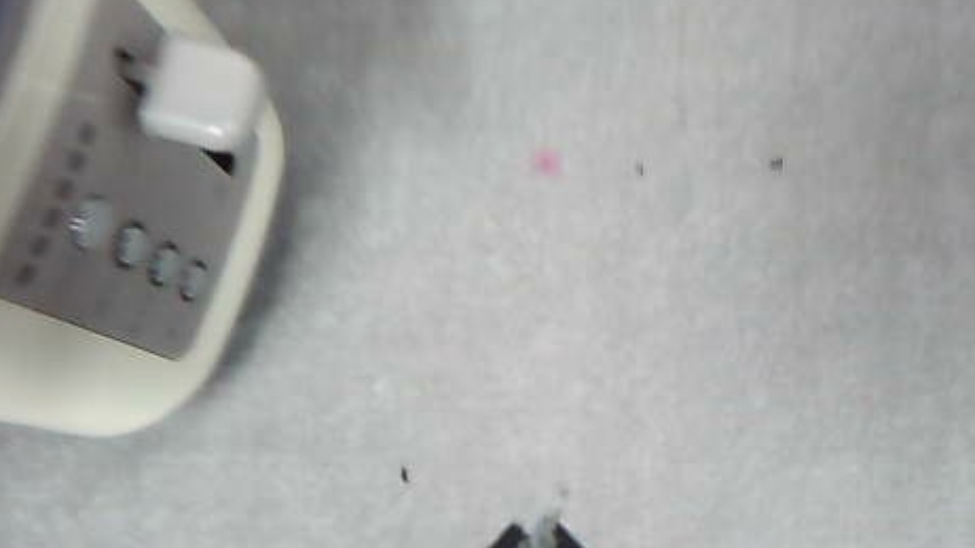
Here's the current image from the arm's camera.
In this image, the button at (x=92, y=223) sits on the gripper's left.
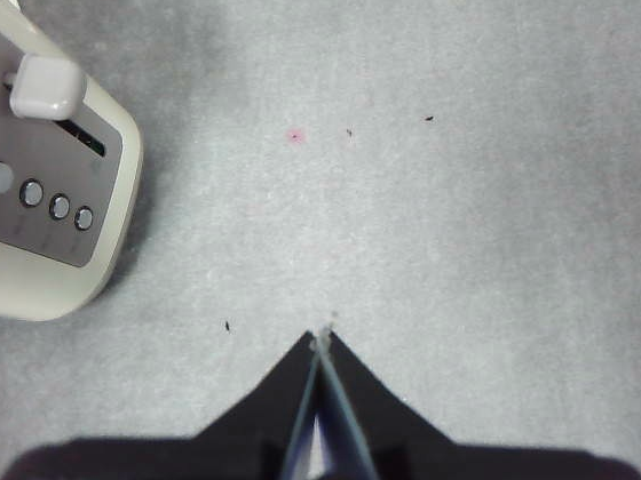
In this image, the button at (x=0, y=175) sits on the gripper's left.
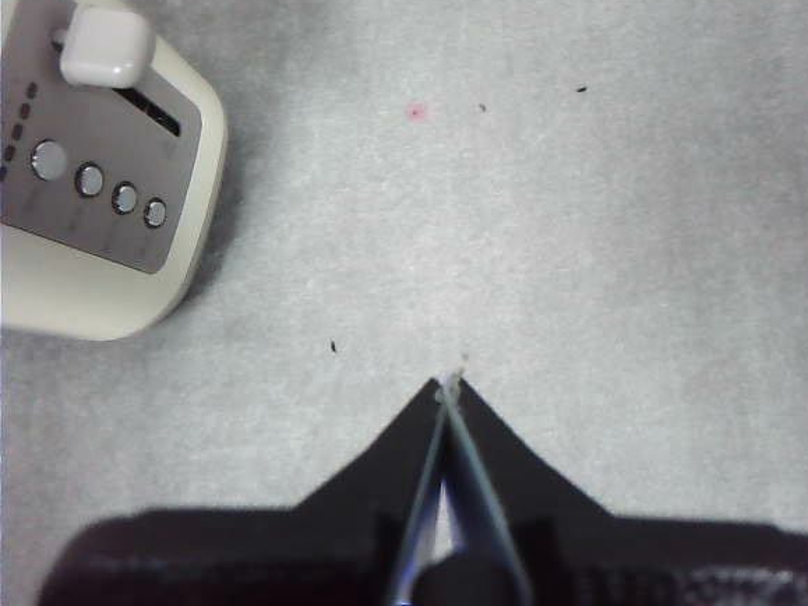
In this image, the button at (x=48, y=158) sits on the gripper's left.
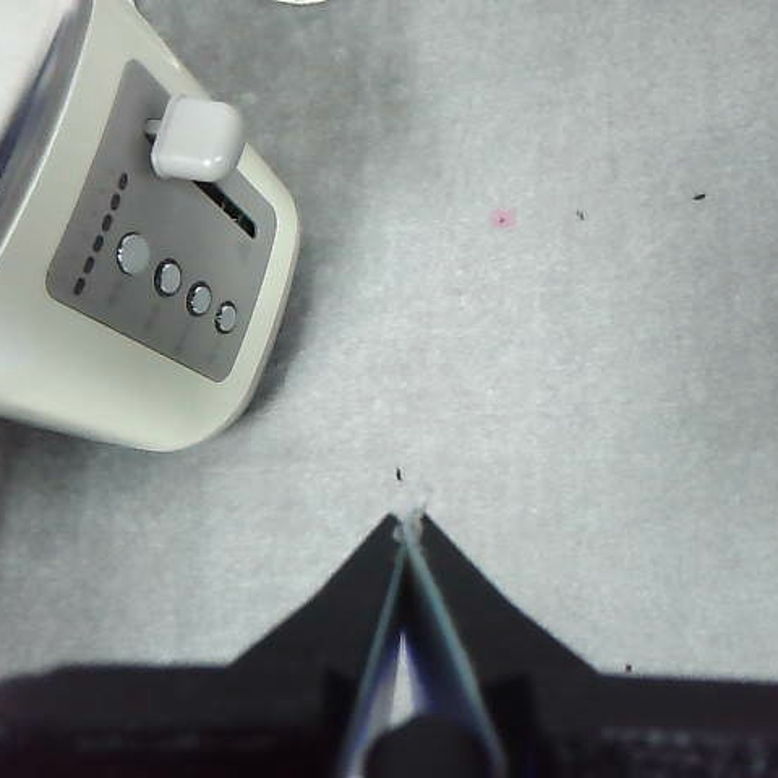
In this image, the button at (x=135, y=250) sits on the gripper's left.
